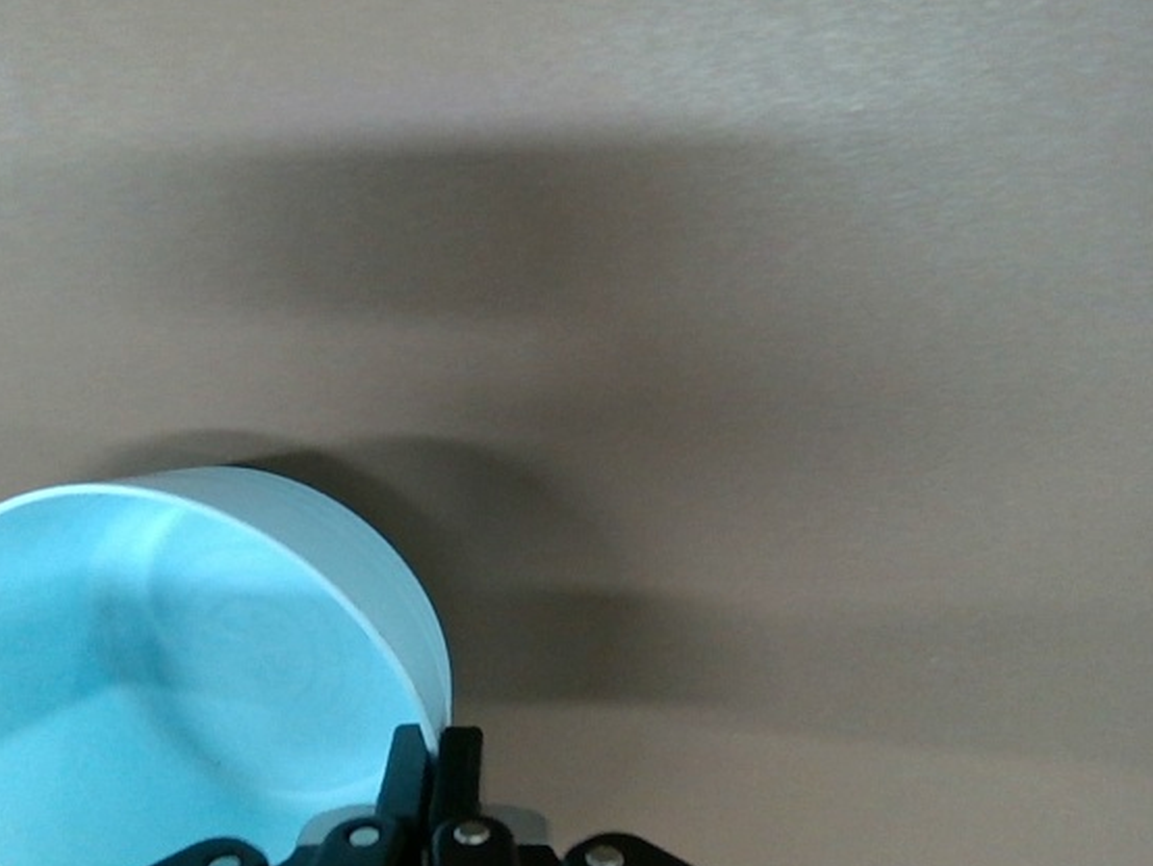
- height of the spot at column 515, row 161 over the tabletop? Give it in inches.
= 0.0
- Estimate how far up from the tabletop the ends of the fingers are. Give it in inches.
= 1.6
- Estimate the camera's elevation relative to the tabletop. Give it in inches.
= 6.6
